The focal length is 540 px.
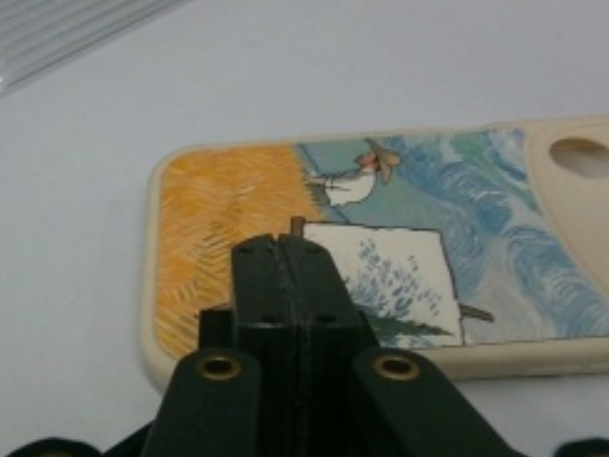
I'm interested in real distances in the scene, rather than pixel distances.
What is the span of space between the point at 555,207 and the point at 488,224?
2.0 cm

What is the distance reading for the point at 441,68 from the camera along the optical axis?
0.716ft

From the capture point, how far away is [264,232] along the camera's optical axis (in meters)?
0.15

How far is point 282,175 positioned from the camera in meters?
0.16

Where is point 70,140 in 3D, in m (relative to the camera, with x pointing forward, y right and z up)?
(0.186, -0.084, 0.032)

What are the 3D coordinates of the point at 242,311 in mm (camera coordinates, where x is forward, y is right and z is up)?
(80, -9, -12)

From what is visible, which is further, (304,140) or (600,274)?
(304,140)

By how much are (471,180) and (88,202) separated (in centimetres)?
11.7

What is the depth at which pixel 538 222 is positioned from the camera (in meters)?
0.15

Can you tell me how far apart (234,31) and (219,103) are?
48mm

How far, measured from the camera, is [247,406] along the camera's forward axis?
6.2cm

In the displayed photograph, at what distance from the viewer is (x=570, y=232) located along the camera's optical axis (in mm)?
152

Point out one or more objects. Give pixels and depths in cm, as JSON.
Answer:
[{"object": "phone case", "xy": [451, 232], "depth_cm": 15.0}]

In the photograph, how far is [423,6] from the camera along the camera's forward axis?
24.6cm

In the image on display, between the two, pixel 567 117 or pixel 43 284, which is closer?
pixel 43 284

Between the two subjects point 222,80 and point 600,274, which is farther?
point 222,80

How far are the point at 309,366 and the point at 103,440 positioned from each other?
0.07m

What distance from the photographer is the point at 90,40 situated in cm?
22.4
